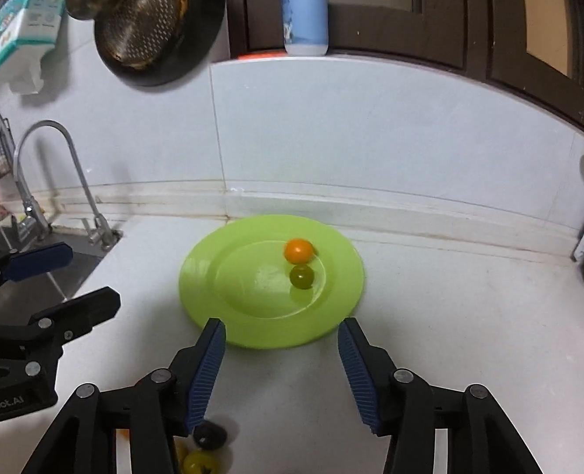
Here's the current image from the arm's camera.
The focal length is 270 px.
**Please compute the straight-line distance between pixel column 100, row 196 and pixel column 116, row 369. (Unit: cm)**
about 39.2 cm

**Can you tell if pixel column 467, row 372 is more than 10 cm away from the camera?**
yep

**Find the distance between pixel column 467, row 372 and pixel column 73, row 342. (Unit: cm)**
about 45.0 cm

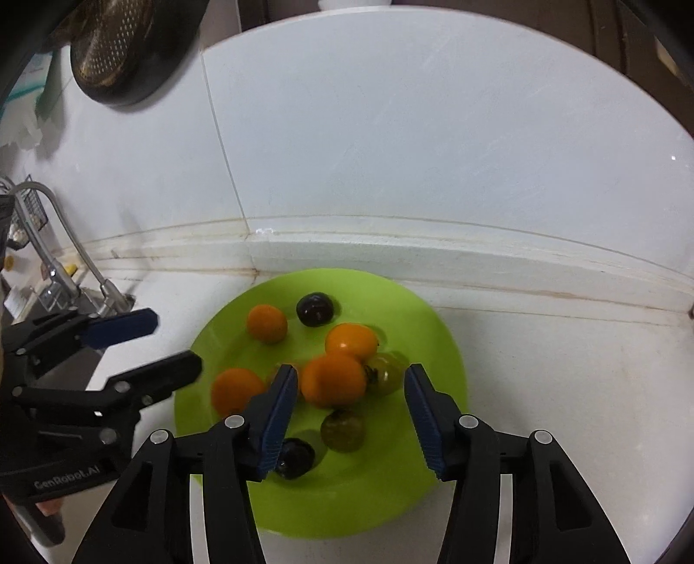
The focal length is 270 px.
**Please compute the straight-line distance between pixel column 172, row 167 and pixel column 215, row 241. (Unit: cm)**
about 10.0 cm

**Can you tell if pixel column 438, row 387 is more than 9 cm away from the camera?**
yep

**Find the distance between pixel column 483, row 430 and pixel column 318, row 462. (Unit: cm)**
about 11.9 cm

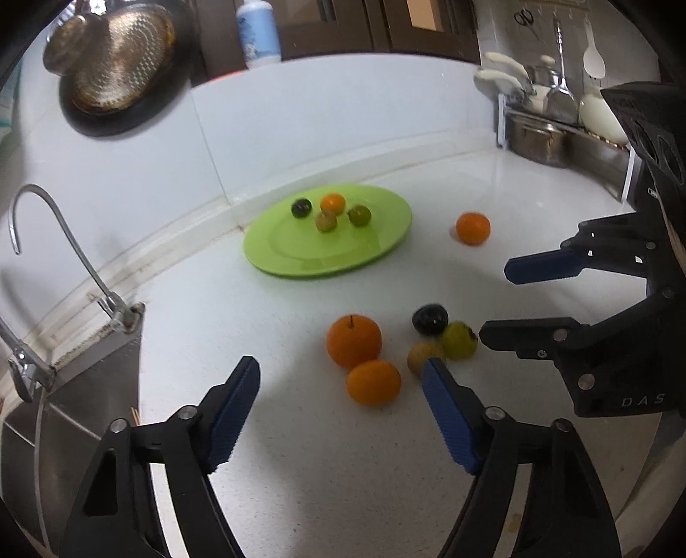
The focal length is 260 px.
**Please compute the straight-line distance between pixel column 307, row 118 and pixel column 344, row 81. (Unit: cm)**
about 9.6 cm

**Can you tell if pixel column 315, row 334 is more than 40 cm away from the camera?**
nope

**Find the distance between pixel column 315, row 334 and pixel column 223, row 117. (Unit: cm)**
about 33.1 cm

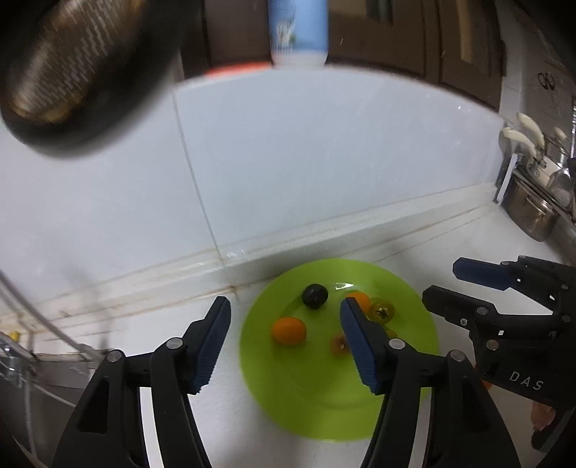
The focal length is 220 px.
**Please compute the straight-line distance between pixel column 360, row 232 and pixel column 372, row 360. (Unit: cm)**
about 24.5 cm

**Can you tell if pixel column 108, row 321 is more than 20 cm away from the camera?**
yep

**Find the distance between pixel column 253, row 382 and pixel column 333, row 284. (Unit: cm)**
about 15.0 cm

